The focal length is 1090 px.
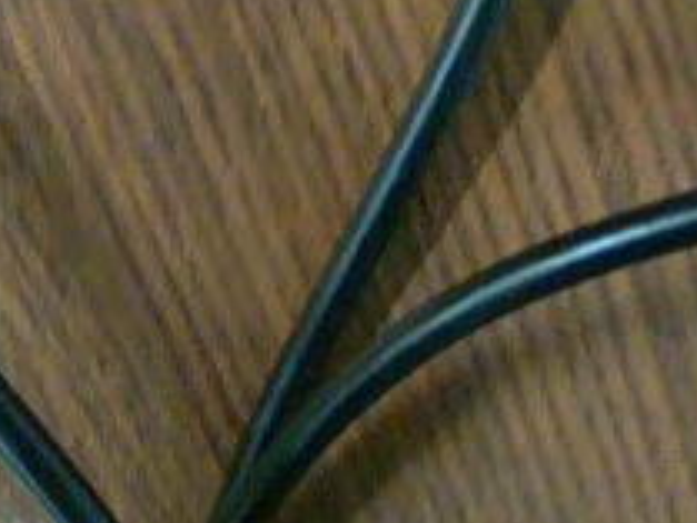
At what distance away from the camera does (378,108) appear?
87mm

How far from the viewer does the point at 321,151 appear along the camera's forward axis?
8.7 centimetres

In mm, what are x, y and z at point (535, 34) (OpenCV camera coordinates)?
(14, -18, 88)

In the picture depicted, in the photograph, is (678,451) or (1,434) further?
(678,451)

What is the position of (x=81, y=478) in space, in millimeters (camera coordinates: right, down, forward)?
(-22, 18, 85)

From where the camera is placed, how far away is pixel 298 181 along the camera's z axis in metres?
0.087

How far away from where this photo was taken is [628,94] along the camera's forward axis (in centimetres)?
9.1

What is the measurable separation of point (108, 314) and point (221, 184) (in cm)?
1.4

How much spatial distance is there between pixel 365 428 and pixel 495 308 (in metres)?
0.016

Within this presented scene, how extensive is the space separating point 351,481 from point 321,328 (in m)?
0.015

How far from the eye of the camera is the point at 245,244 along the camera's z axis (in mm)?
87

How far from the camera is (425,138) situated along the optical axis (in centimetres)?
8.6

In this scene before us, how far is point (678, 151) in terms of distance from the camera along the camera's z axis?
93mm

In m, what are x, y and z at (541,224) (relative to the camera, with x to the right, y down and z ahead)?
(0.015, -0.003, 0.092)

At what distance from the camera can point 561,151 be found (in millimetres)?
91

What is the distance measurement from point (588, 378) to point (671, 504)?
15mm

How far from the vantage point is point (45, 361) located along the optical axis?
0.086 m

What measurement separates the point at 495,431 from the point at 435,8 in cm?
3.6

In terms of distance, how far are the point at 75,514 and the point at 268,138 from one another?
3.4 centimetres
